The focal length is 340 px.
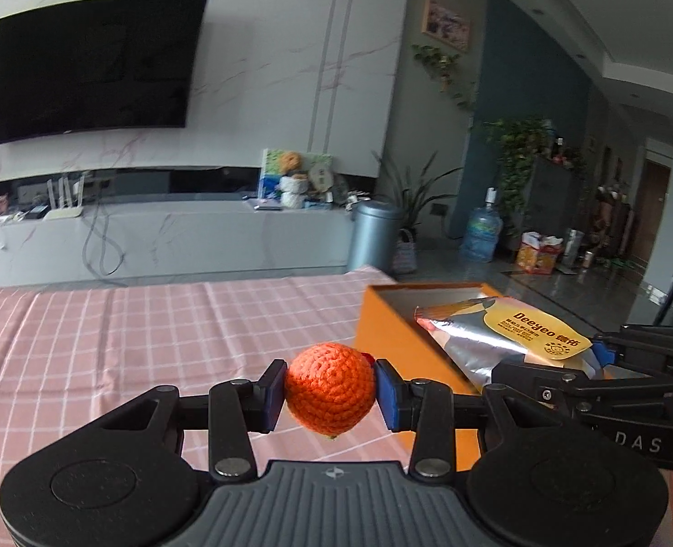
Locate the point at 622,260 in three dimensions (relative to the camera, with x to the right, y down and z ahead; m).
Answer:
(4.373, -0.253, 3.834)

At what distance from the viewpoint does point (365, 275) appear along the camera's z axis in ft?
2.524

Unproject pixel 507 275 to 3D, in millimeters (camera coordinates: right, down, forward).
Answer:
(1266, 7, 2290)

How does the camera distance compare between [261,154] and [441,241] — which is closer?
[261,154]

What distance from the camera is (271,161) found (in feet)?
5.719

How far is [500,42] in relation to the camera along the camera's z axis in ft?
6.852

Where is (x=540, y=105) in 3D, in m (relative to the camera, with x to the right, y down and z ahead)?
(1.928, -1.617, 2.518)

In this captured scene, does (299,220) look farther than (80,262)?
Yes

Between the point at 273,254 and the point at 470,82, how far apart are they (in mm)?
1935

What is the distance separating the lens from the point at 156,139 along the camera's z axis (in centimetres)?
144.2

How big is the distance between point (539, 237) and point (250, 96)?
7.818 ft

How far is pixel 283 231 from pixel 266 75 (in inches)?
33.80

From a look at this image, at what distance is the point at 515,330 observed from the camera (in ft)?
0.583

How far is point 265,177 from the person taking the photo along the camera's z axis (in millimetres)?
1772

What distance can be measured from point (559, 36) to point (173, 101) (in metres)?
3.563

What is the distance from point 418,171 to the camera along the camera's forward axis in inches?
88.05

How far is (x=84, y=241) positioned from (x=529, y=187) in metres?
2.974

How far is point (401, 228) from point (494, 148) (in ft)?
4.166

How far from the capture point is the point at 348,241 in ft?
6.238

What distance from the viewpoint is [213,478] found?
0.177 feet

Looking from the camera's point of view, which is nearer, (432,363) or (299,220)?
(432,363)

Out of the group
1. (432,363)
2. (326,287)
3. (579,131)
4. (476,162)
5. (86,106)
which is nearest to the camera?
(432,363)

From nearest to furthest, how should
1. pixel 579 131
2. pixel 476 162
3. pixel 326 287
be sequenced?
pixel 326 287
pixel 476 162
pixel 579 131
